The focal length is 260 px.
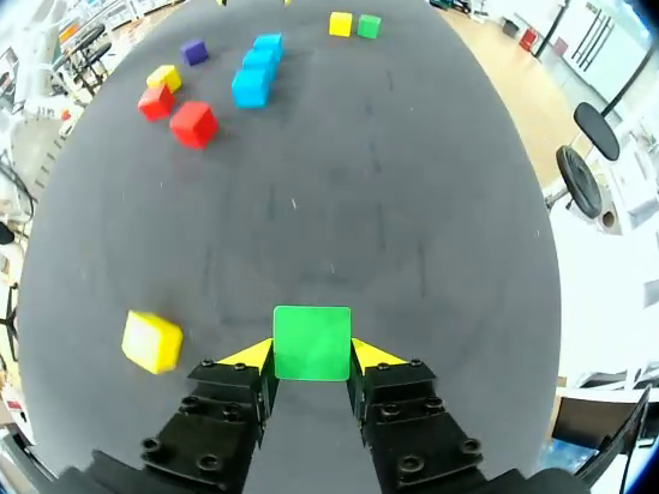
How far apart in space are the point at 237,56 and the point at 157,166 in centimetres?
19.0

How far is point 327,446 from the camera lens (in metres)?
0.139

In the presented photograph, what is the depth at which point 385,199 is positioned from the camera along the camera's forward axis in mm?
196

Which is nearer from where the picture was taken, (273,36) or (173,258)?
(173,258)

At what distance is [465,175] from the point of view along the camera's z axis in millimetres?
210

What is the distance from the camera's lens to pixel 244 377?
66 millimetres

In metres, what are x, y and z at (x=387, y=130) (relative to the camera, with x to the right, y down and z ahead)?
(0.055, -0.111, 0.218)

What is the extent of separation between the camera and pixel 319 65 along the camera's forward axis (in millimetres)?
247

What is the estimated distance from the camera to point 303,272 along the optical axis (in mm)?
175

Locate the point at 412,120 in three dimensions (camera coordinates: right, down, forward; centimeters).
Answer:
(8.5, -12.9, 22.6)

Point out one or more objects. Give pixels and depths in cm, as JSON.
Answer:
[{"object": "green cube", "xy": [310, 337], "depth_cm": 8.6}]

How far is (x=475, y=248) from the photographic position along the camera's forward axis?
189mm

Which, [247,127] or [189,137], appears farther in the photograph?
[247,127]

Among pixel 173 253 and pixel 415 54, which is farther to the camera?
pixel 415 54

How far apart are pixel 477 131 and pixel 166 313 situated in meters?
0.352

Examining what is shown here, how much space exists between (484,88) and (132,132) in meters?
0.473

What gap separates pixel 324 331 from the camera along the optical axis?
0.284ft

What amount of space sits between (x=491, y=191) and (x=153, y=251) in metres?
0.311
